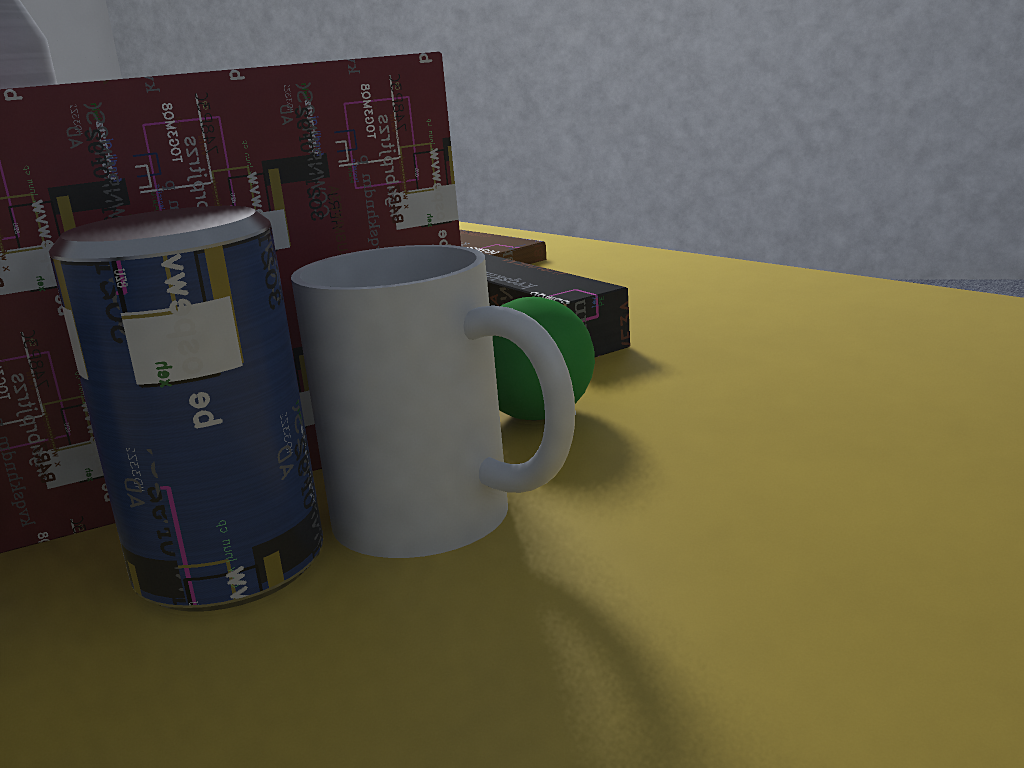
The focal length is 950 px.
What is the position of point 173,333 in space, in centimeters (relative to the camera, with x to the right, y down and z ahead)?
(-9.8, -1.5, 27.5)

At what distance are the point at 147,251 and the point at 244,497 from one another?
8.1 cm

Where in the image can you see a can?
[192, 401]

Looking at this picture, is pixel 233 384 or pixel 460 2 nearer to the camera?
pixel 233 384

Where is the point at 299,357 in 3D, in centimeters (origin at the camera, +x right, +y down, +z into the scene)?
(-8.8, -1.1, 39.2)

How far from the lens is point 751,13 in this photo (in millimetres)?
3458

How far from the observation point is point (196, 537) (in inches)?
11.66

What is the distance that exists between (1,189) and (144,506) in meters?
0.127

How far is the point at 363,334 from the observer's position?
0.305m

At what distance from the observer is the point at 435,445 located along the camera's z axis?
0.320 metres

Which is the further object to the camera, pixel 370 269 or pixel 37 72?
pixel 37 72

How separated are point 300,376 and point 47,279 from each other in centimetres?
10.1

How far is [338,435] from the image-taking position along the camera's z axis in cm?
32.4

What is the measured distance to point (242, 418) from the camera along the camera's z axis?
292 mm

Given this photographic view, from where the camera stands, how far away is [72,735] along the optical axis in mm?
256

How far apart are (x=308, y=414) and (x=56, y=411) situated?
96 millimetres

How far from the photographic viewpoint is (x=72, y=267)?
0.272 metres

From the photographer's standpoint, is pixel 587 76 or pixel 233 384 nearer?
pixel 233 384
